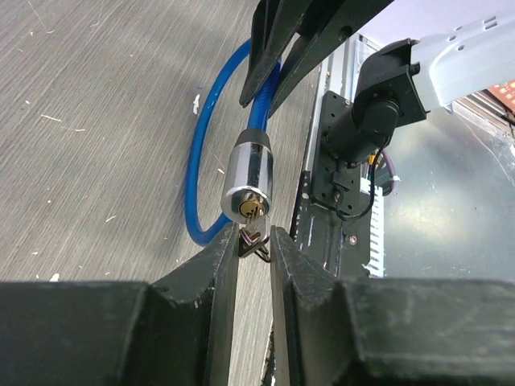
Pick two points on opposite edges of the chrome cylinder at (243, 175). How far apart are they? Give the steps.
Physical span ≈ 2.4 cm
Edges: (225, 175), (272, 177)
Span in the image = sqrt((272 - 225)^2 + (177 - 175)^2) = 47 px
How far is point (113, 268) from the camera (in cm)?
26.8
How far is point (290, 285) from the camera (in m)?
0.08
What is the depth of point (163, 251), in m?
0.29
